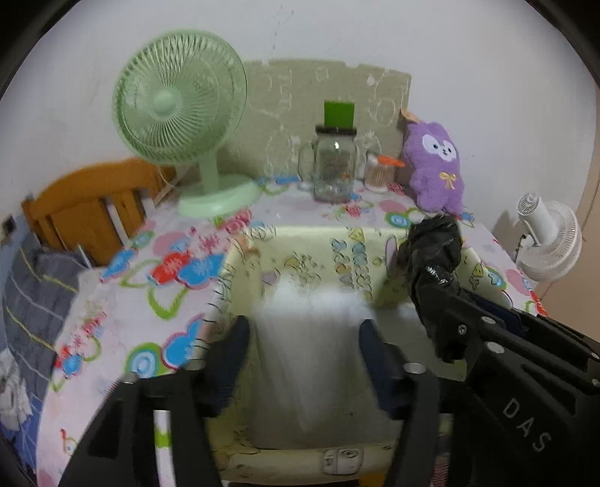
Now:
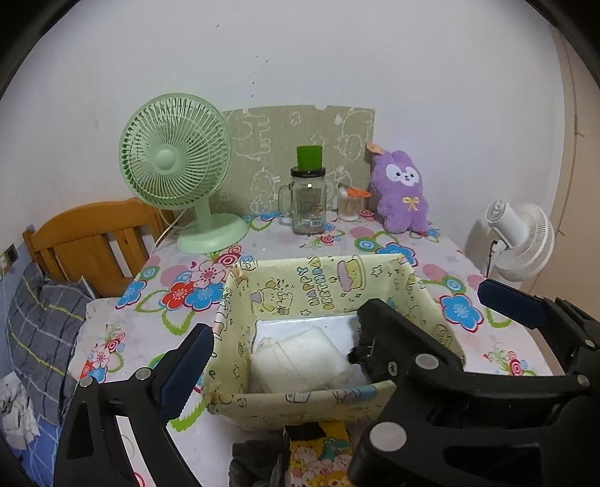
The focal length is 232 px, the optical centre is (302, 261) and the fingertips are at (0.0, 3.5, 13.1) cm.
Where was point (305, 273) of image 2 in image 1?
[342, 249]
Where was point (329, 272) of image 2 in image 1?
[374, 251]
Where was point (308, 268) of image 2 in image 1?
[346, 242]
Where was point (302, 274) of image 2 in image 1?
[337, 251]
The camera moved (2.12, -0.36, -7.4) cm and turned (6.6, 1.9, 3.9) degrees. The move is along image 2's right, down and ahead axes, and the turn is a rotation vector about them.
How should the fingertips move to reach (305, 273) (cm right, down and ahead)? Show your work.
In image 1: (342, 249)
Lens distortion: small
Without the rotation = (342, 249) rotated by (-6.6, -1.9, -3.9) degrees = (334, 273)
Shift in x = 334 − 305 = 29 px
Pixels from centre = 334 − 302 = 32 px
Depth = (focal length × move right − pixels from centre × move ahead) ÷ shift = (232 × 2.12 − 32 × (-7.4)) ÷ 29 = (491.84 − (-236.8)) ÷ 29 = 728.64 ÷ 29 = 25.1 cm
Right of the camera = (x − centre x) × depth ÷ focal length = (305 − 302) × 25.1 ÷ 232 = 0.3 cm
Down from the camera = (y − centre y) × depth ÷ focal length = (273 − 261) × 25.1 ÷ 232 = 1.3 cm
From the fingertips = (right, down, depth) − fingertips = (0.3, 1.3, 25.1) − (0.0, 3.5, 13.1) = (0.3, -2.2, 12.0) cm
Between the fingers? no
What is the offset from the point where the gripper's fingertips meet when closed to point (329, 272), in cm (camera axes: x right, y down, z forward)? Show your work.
In image 1: (374, 251)
Lens distortion: small
Without the rotation = (374, 251) rotated by (-6.6, -1.9, -3.9) degrees = (366, 273)
Shift in x = 366 − 329 = 37 px
Pixels from centre = 366 − 302 = 64 px
Depth = (focal length × move right − pixels from centre × move ahead) ÷ shift = (232 × 2.12 − 64 × (-7.4)) ÷ 37 = (491.84 − (-473.6)) ÷ 37 = 965.44 ÷ 37 = 26.1 cm
Right of the camera = (x − centre x) × depth ÷ focal length = (329 − 302) × 26.1 ÷ 232 = 3.0 cm
Down from the camera = (y − centre y) × depth ÷ focal length = (272 − 261) × 26.1 ÷ 232 = 1.2 cm
From the fingertips = (right, down, depth) − fingertips = (3.0, 1.2, 26.1) − (0.0, 3.5, 13.1) = (3.0, -2.3, 13.0) cm
Between the fingers? no
